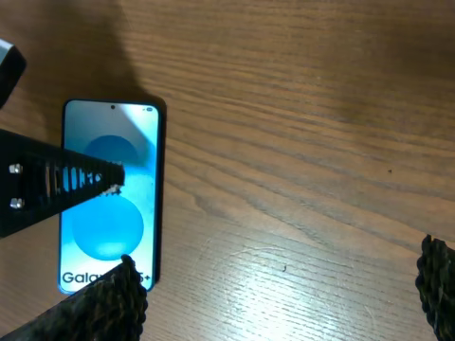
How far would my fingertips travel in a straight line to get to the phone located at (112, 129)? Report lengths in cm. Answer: 21.0 centimetres
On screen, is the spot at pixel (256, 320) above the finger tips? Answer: no
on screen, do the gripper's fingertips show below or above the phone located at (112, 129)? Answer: below
